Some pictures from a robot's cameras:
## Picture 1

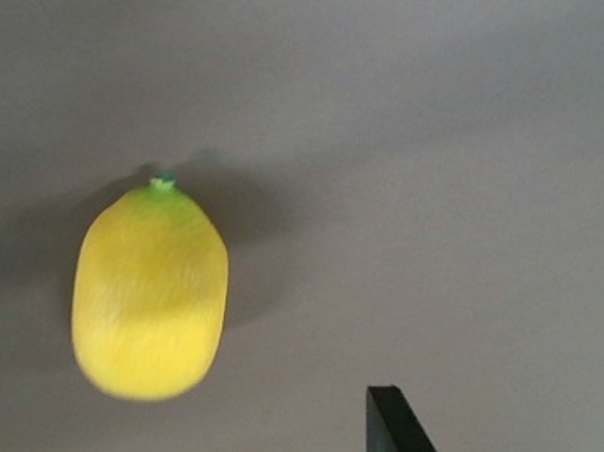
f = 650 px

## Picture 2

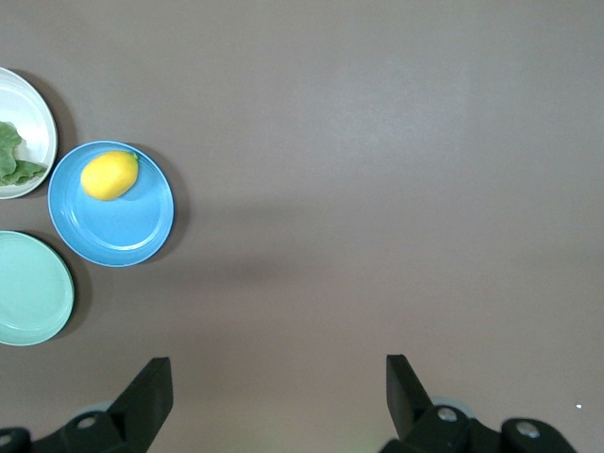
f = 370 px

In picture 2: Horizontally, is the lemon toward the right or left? left
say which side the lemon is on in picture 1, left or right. left
